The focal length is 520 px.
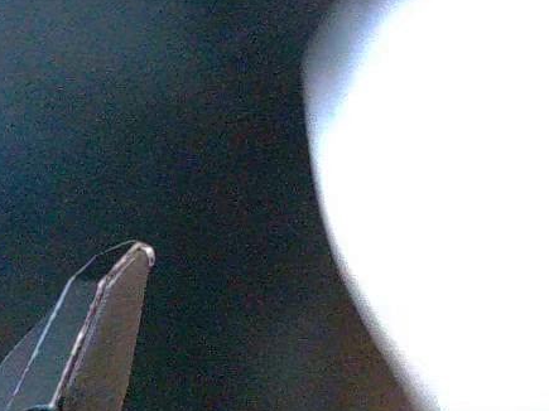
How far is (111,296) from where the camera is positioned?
0.087 metres

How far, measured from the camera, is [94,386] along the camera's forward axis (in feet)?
0.258

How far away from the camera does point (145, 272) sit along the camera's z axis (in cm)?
10.7

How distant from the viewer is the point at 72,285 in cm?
8.6

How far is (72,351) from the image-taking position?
75mm

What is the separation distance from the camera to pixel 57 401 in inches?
2.71

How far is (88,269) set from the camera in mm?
91

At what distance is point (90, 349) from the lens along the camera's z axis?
0.255 feet

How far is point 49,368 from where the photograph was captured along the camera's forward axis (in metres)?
0.073
